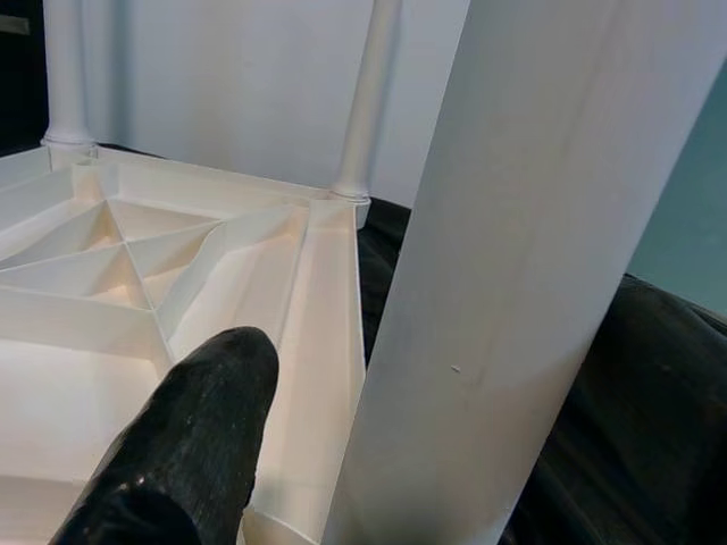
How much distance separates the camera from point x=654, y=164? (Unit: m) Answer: 0.066 m.
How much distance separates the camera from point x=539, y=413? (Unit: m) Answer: 0.081 m.
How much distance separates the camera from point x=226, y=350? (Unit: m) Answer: 0.081 m.
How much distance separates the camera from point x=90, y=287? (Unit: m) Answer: 0.281 m.
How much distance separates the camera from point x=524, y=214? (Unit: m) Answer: 0.070 m.
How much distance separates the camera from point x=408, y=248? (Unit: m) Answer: 0.084 m.
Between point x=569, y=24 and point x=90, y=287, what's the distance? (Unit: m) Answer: 0.298 m.
